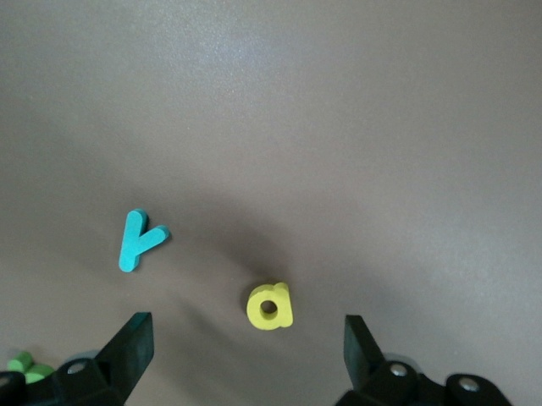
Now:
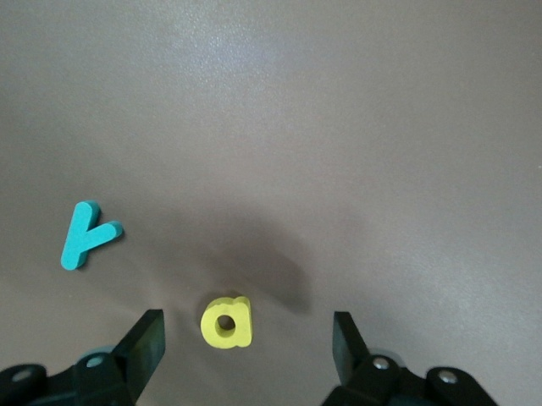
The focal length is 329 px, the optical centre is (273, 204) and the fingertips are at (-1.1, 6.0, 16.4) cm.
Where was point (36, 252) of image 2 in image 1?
[96, 259]
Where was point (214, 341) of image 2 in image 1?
[260, 324]
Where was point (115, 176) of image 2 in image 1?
[158, 185]
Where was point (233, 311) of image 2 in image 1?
[275, 296]
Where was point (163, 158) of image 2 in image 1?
[200, 165]
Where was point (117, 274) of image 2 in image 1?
[168, 272]
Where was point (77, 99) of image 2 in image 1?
[118, 119]
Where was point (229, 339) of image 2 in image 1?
[272, 321]
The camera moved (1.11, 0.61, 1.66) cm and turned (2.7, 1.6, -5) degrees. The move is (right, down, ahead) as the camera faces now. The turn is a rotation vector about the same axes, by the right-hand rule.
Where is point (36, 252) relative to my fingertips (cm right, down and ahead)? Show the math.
In image 1: (96, 259)
Lens distortion: small
Corrected for the turn = (96, 259) rotated by (-2.7, -1.6, 5) degrees = (78, 260)
Shift in x = 78 - 36 = 42 px
Pixels from centre = 78 - 273 = -195 px
Depth = (focal length × move right - pixels from centre × move ahead) / shift = (329 × 1.11 - (-195) × 1.66) / 42 = (365.19 - (-323.7)) / 42 = 688.89 / 42 = 16.4 cm
Right of the camera = (x - centre x) × depth / focal length = (36 - 273) × 16.4 / 329 = -11.8 cm
Down from the camera = (y - centre y) × depth / focal length = (252 - 204) × 16.4 / 329 = 2.4 cm
From the fingertips = (right, down, depth) - fingertips = (-11.8, 2.4, 16.4) - (-1.1, 6.0, 16.4) = (-10.7, -3.6, 0.0) cm
Between the fingers? no
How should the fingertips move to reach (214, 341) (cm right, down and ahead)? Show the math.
In image 1: (260, 324)
Lens distortion: small
Corrected for the turn = (260, 324) rotated by (-2.7, -1.6, 5) degrees = (239, 340)
Shift in x = 239 - 214 = 25 px
Pixels from centre = 239 - 273 = -34 px
Depth = (focal length × move right - pixels from centre × move ahead) / shift = (329 × 1.11 - (-34) × 1.66) / 25 = (365.19 - (-56.44)) / 25 = 421.63 / 25 = 16.9 cm
Right of the camera = (x - centre x) × depth / focal length = (214 - 273) × 16.9 / 329 = -3.0 cm
Down from the camera = (y - centre y) × depth / focal length = (341 - 204) × 16.9 / 329 = 7.0 cm
From the fingertips = (right, down, depth) - fingertips = (-3.0, 7.0, 16.9) - (-1.1, 6.0, 16.4) = (-1.9, 1.0, 0.5) cm
Between the fingers? maybe
